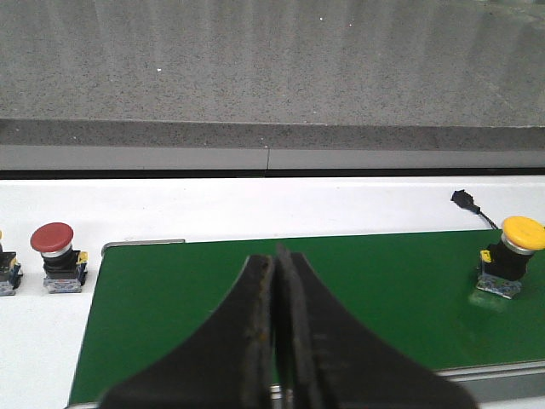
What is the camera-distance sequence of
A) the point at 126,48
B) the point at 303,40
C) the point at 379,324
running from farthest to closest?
the point at 303,40 → the point at 126,48 → the point at 379,324

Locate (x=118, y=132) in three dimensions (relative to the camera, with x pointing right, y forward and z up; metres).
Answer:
(-0.201, 0.545, 0.069)

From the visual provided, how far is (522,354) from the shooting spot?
0.349 metres

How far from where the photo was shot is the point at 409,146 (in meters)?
0.602

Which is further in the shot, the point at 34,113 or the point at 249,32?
the point at 249,32

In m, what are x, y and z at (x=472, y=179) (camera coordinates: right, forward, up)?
(0.309, 0.652, 0.010)

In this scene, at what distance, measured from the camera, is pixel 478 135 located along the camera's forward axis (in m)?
0.598

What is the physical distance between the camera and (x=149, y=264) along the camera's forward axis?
1.302 feet

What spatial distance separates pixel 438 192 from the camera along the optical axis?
62.2 cm

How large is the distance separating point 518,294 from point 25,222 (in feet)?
1.809

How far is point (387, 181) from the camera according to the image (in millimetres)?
633

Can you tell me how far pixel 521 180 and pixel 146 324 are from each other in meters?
0.597

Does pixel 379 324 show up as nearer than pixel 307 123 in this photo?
Yes

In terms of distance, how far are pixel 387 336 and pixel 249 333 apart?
0.318 meters

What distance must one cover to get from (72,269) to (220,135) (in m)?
0.243

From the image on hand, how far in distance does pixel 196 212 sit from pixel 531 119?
0.502 metres

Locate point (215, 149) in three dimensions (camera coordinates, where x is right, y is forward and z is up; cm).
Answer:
(-8.0, 58.4, 5.1)

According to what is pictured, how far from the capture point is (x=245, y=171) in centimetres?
62.0

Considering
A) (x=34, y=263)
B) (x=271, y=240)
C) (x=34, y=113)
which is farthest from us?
(x=34, y=113)

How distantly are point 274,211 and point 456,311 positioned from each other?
0.852 ft

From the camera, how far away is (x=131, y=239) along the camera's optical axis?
20.10 inches

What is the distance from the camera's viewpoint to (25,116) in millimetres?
524

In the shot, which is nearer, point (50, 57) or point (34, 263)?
point (34, 263)
